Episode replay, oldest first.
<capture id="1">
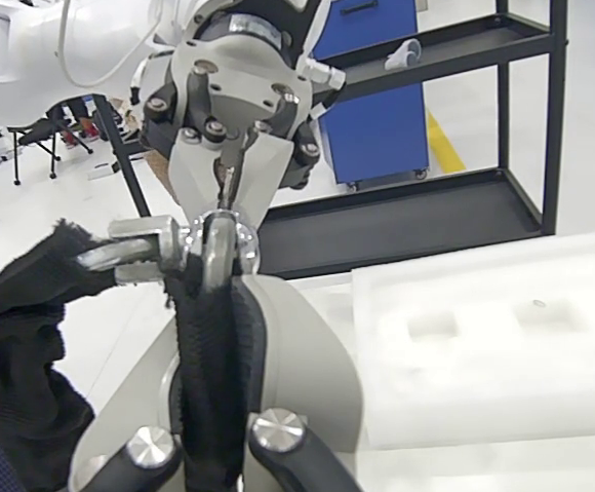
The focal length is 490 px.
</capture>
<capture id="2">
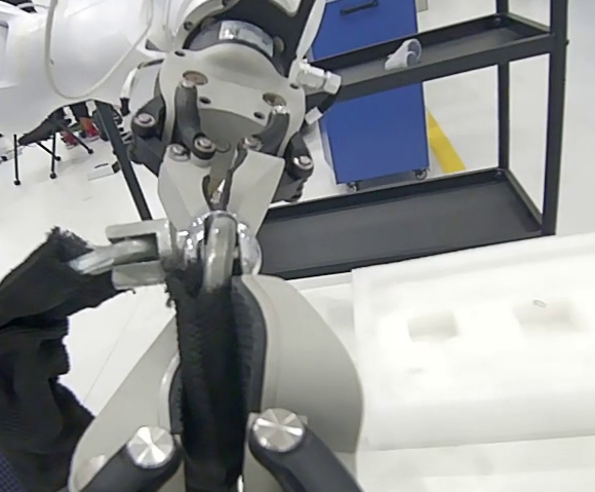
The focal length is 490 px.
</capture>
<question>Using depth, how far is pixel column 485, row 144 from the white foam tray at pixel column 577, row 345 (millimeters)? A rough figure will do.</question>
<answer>about 1877 mm</answer>
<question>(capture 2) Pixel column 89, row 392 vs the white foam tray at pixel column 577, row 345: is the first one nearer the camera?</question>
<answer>no</answer>
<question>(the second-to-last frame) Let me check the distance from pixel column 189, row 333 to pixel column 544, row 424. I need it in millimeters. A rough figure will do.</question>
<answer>about 345 mm</answer>
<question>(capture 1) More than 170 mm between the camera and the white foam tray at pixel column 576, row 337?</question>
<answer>yes</answer>
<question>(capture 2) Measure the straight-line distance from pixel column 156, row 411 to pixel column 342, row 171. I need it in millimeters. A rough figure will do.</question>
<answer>about 1964 mm</answer>
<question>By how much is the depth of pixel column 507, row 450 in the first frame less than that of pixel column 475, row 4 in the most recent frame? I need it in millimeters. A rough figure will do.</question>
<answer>3435 mm</answer>
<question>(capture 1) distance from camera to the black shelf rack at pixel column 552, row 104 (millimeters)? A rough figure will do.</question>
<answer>about 813 mm</answer>
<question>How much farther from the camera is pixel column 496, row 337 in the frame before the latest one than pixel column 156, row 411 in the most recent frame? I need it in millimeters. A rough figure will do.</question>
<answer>332 mm</answer>
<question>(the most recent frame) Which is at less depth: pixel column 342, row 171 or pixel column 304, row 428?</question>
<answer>pixel column 304, row 428</answer>
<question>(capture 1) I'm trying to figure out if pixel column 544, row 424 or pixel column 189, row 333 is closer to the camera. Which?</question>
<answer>pixel column 189, row 333</answer>
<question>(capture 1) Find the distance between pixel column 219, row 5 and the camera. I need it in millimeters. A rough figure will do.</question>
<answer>about 287 mm</answer>
